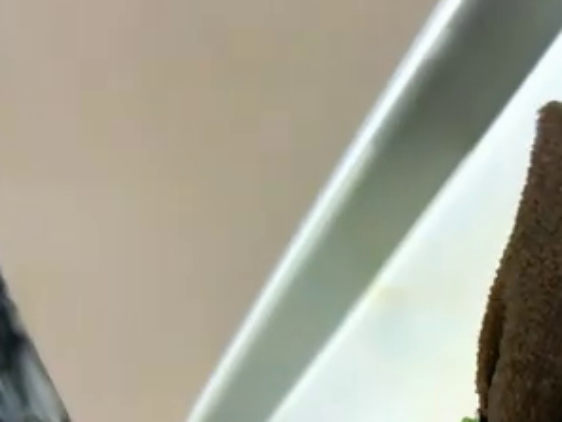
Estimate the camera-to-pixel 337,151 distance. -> 8.0 in
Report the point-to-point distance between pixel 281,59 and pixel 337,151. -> 1.5 in
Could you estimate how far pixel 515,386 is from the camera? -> 4.7 in
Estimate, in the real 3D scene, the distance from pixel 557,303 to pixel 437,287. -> 2.5 in
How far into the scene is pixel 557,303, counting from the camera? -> 4.7 in
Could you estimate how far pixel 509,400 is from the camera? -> 4.7 in
